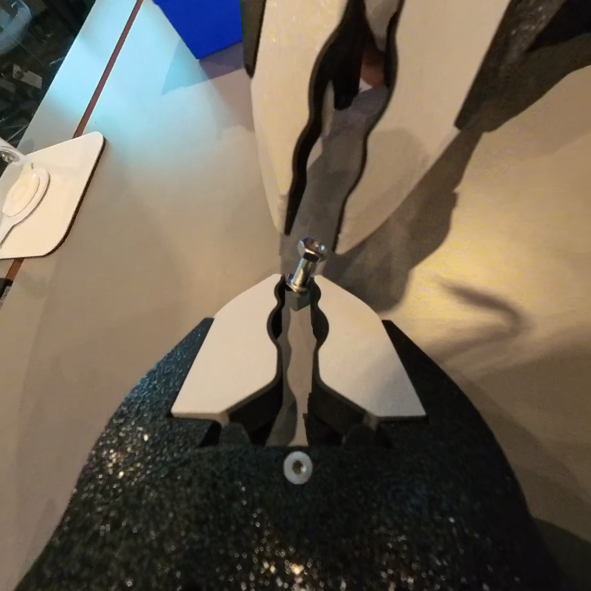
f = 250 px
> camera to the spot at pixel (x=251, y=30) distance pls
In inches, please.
~3.3 in.
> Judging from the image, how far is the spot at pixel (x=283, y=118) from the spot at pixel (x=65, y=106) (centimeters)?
~50.5 cm.
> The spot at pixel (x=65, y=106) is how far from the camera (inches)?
~14.9 in.
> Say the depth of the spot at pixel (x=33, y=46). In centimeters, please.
~207.1 cm.
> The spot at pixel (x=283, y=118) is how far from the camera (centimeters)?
~8.9 cm.
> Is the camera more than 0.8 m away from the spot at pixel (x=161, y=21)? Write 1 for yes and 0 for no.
0
